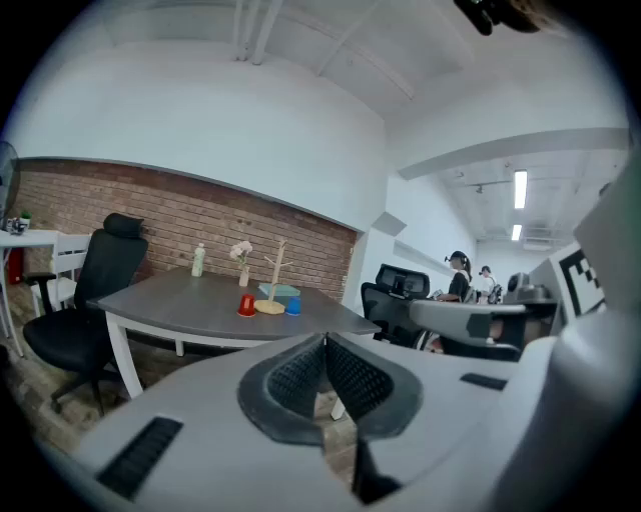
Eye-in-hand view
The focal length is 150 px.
the spot at (x=285, y=129) depth: 1.05 meters
the spot at (x=421, y=256) camera distance: 2.18 meters
estimated depth of the spot at (x=243, y=313): 0.55 meters
the spot at (x=424, y=194) distance from lens: 2.05 meters
depth to the spot at (x=415, y=208): 1.92 meters
the spot at (x=285, y=129) ↔ the spot at (x=424, y=194) distance: 2.19 meters
far object the spot at (x=345, y=268) vs the spot at (x=242, y=230): The spot at (x=345, y=268)
3D distance between the spot at (x=345, y=268) and the spot at (x=415, y=208): 1.41 meters
